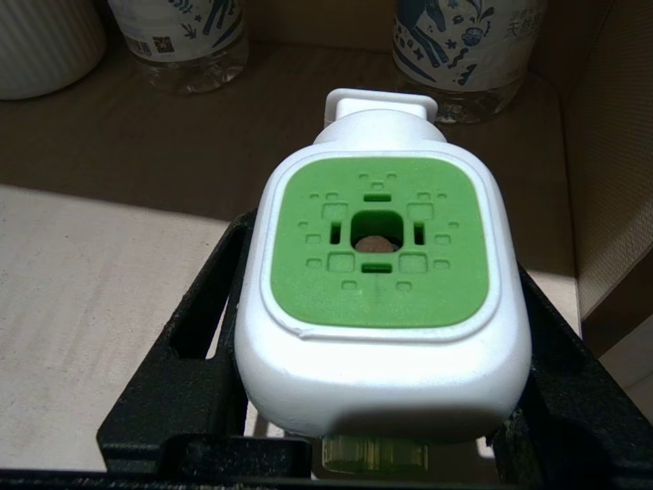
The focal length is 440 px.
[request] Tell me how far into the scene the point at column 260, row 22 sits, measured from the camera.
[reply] approx. 0.285 m
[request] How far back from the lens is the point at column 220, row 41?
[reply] approx. 0.250 m
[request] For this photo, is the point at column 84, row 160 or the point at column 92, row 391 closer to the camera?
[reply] the point at column 92, row 391
